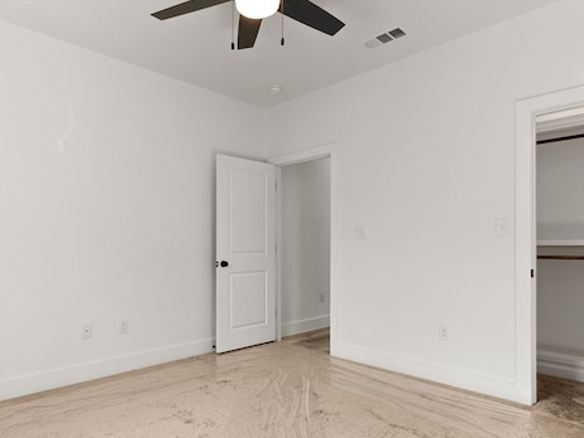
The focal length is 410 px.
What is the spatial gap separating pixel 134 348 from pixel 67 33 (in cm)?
267

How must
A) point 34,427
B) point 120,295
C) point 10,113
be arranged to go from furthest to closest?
point 120,295
point 10,113
point 34,427

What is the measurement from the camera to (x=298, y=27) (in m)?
3.13

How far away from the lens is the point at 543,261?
4048 mm

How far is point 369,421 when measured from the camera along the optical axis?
8.61 feet

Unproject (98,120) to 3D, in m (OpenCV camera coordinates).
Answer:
(-1.67, -0.85, 3.48)

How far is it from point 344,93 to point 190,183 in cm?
177

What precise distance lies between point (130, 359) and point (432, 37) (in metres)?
3.69

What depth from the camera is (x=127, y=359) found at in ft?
11.6

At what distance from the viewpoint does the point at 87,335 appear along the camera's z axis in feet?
10.9

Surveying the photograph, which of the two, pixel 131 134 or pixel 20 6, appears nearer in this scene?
pixel 20 6

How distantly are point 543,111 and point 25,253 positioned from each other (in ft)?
12.8

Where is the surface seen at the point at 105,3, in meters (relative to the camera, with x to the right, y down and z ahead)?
(-1.27, -1.46, 2.76)

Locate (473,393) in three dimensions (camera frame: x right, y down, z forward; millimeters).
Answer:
(1350, 1305, 3177)

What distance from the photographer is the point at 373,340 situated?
386 cm

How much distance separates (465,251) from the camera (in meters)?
3.35

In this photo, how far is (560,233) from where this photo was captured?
3976 millimetres

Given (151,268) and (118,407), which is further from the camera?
(151,268)

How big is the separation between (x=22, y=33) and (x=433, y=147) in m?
3.36

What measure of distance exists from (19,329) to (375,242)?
3.02 meters

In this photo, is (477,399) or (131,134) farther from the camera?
(131,134)

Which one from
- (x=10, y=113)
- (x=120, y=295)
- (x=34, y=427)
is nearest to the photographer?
(x=34, y=427)

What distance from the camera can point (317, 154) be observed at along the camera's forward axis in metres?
4.41
